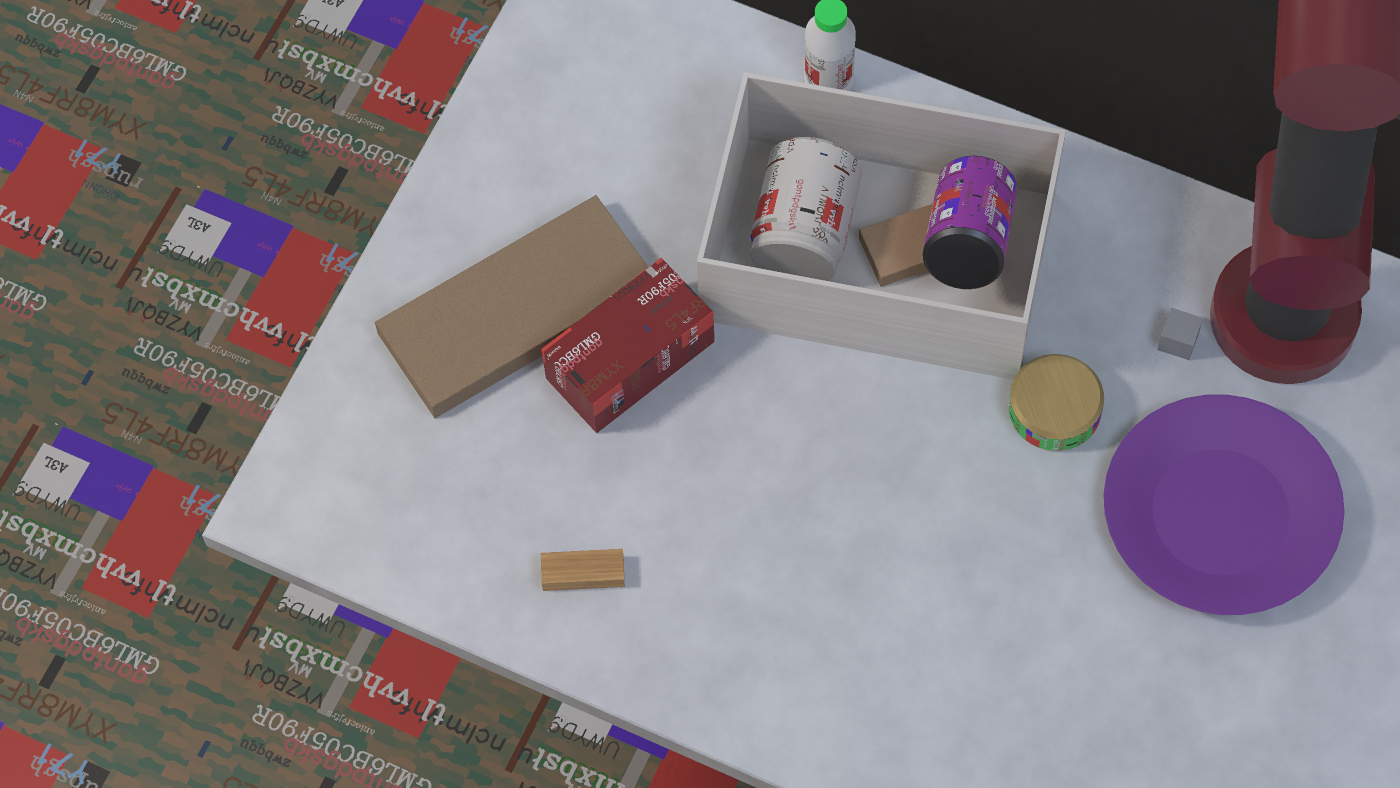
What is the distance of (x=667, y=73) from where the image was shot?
3123 millimetres

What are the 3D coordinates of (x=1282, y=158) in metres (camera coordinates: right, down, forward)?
(0.485, -0.196, 2.695)

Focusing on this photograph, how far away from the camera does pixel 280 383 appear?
3.927m

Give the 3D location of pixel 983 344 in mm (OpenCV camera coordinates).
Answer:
(256, -45, 2927)

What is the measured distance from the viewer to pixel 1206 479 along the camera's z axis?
2929 mm

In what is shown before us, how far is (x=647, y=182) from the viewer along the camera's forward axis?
307.4 centimetres

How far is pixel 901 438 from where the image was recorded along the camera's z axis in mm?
2957

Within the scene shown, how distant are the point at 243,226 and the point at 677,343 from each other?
4.002 ft

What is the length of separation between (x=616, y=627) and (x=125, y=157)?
1435 millimetres

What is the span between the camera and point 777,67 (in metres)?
3.123

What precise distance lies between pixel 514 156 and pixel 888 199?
35.9cm

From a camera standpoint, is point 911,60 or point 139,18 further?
point 139,18

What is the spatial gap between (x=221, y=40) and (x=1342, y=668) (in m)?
1.869

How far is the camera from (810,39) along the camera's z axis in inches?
119.33

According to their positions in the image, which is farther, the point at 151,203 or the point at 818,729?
the point at 151,203

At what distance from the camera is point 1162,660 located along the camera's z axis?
9.388ft
